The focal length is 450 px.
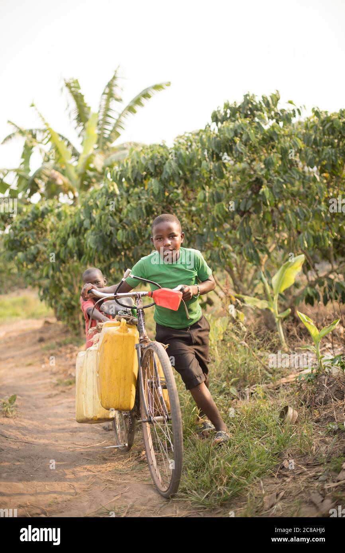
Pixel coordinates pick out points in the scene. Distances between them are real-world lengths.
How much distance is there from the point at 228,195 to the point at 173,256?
8.77 ft

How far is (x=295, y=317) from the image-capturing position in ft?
19.7

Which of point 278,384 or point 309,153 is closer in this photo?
point 278,384

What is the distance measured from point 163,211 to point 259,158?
137 centimetres

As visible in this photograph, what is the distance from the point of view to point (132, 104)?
11.5m

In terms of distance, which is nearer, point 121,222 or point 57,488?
point 57,488

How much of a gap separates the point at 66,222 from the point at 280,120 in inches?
133

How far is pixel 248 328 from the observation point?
543cm

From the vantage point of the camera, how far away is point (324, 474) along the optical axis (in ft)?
8.43

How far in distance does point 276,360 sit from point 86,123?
30.2ft

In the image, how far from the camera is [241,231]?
17.7 ft

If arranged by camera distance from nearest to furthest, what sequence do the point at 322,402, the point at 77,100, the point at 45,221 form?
1. the point at 322,402
2. the point at 45,221
3. the point at 77,100

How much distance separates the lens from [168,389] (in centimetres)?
255

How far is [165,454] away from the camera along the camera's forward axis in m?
2.93

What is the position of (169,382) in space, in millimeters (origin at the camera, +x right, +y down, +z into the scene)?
(-15, 598, 2559)

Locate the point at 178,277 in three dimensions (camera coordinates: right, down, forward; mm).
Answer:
(40, 10, 3113)

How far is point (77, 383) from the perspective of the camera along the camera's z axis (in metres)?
3.32

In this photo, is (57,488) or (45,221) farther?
(45,221)

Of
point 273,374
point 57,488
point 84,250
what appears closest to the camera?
point 57,488

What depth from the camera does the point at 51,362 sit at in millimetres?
6820

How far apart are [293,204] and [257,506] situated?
3827 mm

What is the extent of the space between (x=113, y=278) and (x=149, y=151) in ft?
6.57

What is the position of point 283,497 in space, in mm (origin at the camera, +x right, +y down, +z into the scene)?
(616, 1229, 2514)
